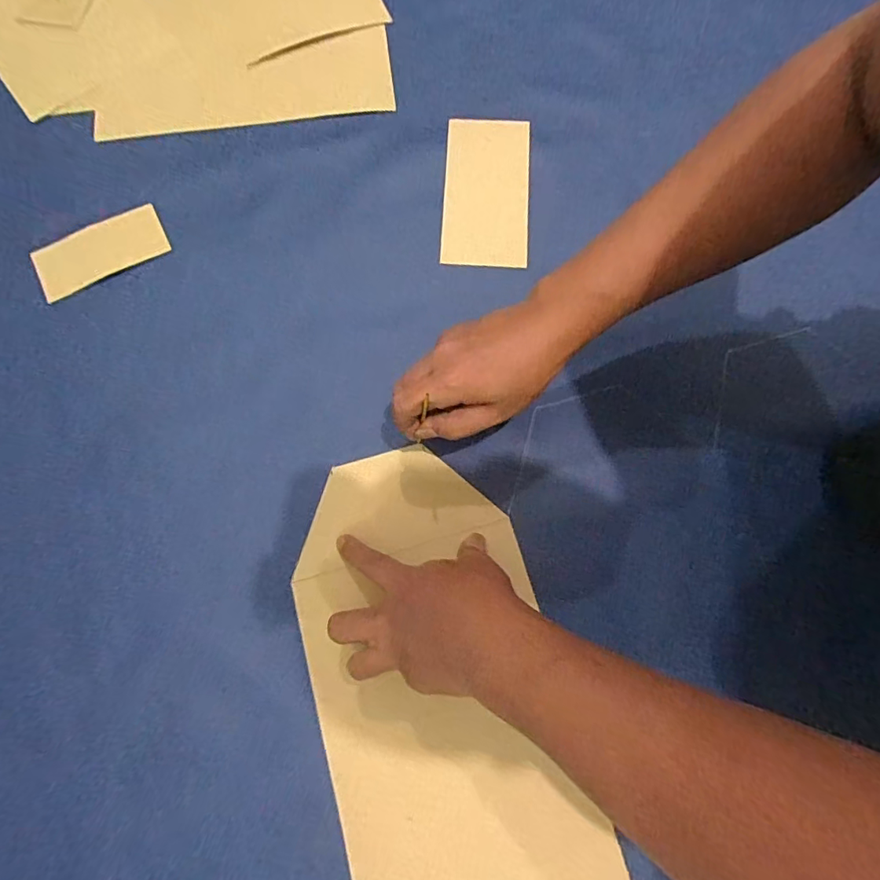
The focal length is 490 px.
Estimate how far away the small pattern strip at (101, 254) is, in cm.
46.7
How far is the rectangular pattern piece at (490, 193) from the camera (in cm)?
48.8
